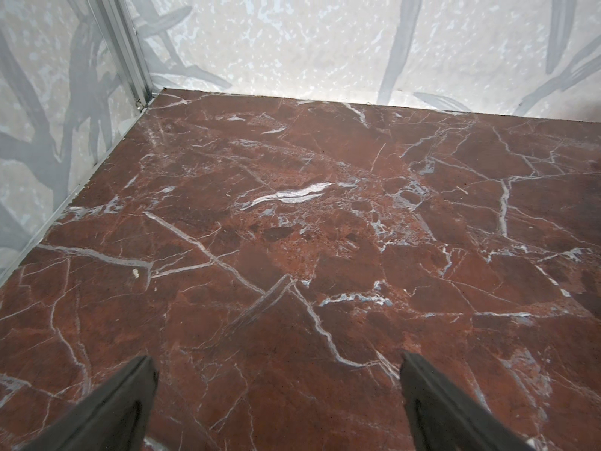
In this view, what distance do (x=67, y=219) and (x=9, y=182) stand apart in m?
0.086

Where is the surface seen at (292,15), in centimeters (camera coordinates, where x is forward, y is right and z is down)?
(33.5, -1.3, -26.2)

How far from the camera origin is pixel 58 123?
27.1 centimetres

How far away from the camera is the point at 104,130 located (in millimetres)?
341

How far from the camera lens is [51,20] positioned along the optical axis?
25.1 centimetres

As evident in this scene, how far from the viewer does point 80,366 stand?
151mm

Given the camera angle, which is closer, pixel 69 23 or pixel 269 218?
pixel 269 218

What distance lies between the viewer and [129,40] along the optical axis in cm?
33.2

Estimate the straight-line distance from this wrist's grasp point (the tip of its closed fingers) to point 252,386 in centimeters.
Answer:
8.0

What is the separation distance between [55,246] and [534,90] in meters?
0.615

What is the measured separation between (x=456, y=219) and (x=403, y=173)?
0.069 metres

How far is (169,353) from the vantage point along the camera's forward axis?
0.162 meters

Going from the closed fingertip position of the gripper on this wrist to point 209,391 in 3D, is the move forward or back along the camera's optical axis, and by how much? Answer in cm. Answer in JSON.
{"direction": "forward", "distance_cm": 5.8}

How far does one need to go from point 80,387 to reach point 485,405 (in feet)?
0.825

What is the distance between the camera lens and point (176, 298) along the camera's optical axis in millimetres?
184

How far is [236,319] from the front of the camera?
181 millimetres

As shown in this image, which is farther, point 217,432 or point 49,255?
point 49,255

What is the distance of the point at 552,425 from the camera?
0.166 meters

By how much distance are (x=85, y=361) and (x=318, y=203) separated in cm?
21.6

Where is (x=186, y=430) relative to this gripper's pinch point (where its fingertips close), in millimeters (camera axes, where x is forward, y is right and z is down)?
(45, -57, 61)

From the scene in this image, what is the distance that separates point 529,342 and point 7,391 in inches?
13.60

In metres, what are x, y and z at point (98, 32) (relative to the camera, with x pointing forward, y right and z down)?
(0.313, -0.272, -0.243)

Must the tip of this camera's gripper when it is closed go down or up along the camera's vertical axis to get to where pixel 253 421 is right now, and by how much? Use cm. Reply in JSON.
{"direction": "down", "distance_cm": 5.8}

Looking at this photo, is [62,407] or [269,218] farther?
[269,218]

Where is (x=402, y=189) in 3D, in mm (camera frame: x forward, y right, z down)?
(278, 105, -35)

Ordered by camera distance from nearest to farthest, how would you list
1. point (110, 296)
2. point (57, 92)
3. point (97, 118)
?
point (110, 296)
point (57, 92)
point (97, 118)

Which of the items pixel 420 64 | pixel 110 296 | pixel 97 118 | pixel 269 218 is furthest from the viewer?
pixel 420 64
